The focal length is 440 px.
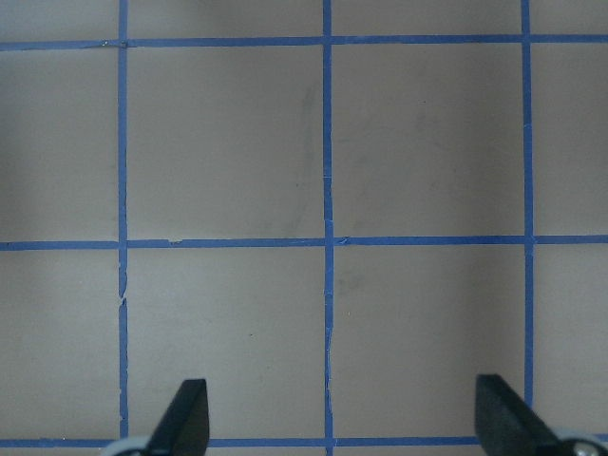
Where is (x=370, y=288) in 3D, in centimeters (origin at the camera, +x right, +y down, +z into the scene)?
(7.6, 6.9, 51.9)

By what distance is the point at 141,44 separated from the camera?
0.518 metres

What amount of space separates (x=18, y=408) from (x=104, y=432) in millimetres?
106

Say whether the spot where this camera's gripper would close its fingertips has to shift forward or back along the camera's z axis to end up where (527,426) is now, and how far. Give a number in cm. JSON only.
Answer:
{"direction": "back", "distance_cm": 4.8}

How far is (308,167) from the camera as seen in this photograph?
518 mm

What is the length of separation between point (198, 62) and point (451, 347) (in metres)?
0.449

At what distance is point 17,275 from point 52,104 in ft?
0.677

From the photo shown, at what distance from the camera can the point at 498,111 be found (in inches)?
20.33

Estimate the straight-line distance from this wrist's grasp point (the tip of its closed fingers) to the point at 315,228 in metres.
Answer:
0.363

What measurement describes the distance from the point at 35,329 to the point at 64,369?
0.058m

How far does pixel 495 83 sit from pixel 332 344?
14.21 inches

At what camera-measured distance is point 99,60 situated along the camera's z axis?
51.8 centimetres

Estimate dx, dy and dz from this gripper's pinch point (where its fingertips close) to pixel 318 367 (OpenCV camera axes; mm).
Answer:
(4, 105, 359)

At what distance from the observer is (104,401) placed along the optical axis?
0.520m

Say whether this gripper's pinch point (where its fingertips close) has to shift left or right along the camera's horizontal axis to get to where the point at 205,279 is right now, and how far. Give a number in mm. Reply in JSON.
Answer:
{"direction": "left", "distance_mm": 129}

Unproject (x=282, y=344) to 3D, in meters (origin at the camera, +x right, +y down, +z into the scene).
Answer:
(-0.027, 0.136, 0.519)

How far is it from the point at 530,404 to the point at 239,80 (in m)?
0.513

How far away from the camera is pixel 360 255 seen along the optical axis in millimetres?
519

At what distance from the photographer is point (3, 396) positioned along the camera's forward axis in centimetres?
52.1

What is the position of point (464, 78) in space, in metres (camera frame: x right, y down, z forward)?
(0.186, -0.177, 0.516)

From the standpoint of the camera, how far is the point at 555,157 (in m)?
0.516

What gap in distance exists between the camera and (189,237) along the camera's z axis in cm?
51.9
